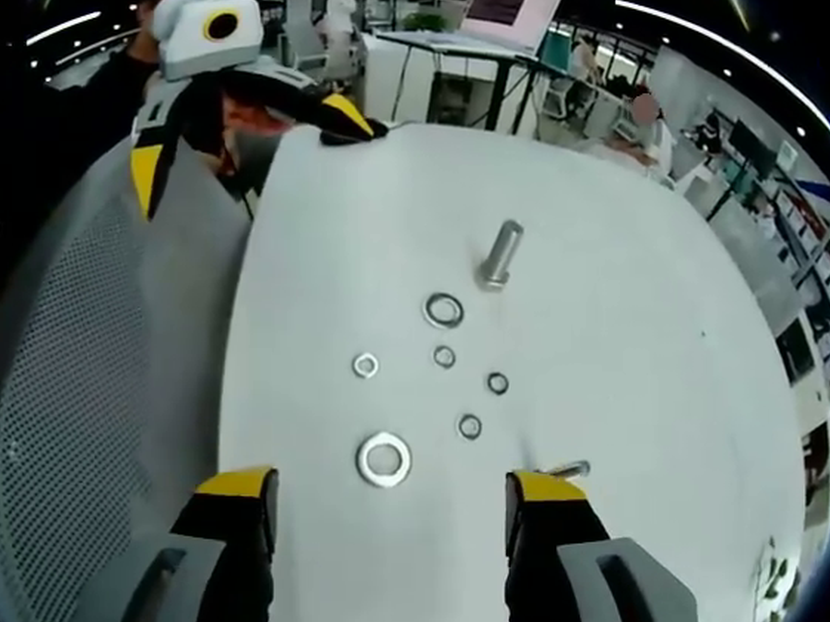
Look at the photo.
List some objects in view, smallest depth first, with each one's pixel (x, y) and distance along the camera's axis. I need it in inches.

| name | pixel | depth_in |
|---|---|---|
| silver metal bolt | [576, 468] | 5.4 |
| metal washer | [386, 482] | 7.3 |
| silver metal bolt | [469, 427] | 8.1 |
| silver metal bolt | [443, 356] | 9.2 |
| metal washer | [431, 316] | 10.0 |
| silver metal bolt | [494, 271] | 10.1 |

